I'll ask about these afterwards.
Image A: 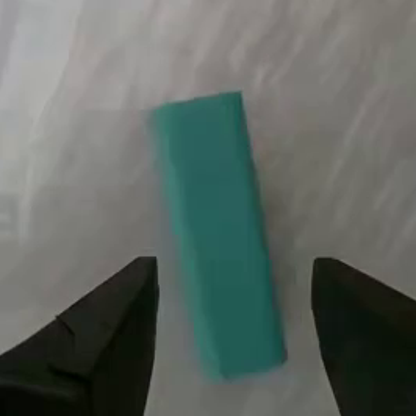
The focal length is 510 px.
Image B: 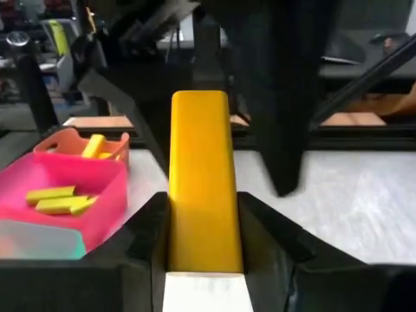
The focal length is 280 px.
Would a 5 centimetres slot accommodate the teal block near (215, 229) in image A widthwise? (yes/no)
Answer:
Yes
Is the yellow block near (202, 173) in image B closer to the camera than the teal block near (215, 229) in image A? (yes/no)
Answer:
Yes
